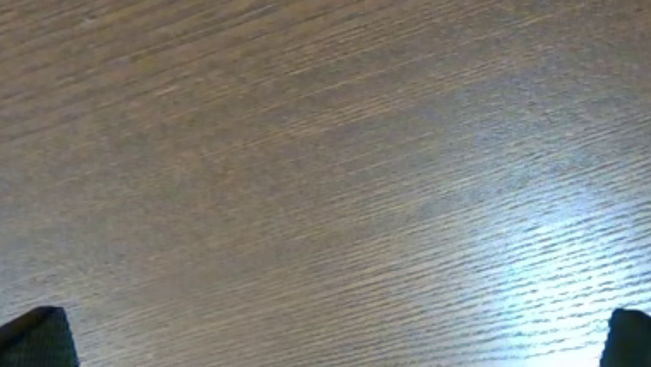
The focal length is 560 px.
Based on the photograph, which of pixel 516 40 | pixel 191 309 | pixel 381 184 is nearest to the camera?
pixel 516 40

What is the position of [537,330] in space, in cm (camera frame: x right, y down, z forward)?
(9.2, 6.3, 24.7)

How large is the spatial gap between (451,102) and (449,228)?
2.09 inches

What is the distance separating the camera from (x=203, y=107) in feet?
0.69

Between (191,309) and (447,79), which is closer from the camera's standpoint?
(447,79)

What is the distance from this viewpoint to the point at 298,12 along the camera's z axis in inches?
7.76

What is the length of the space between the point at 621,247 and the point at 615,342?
0.517ft

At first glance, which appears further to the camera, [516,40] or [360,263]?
[360,263]

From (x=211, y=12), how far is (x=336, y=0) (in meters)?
0.05

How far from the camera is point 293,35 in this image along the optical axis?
20.0 cm

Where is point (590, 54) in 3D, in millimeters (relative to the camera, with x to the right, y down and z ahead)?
(99, -48, 202)

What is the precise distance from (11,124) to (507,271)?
0.21 m

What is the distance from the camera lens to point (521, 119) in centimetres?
21.2

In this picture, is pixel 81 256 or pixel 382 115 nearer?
pixel 382 115

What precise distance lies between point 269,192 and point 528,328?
127 mm

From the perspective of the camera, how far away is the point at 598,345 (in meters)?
0.25

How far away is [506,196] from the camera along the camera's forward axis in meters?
0.22

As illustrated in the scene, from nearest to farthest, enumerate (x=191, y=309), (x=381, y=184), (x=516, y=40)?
(x=516, y=40)
(x=381, y=184)
(x=191, y=309)

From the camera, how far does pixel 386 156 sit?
217 millimetres

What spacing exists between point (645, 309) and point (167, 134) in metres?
0.21

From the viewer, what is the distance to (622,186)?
8.74 inches

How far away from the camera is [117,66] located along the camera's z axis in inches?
8.04

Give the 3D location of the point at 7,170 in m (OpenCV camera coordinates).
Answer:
(-0.125, -0.005, 0.220)
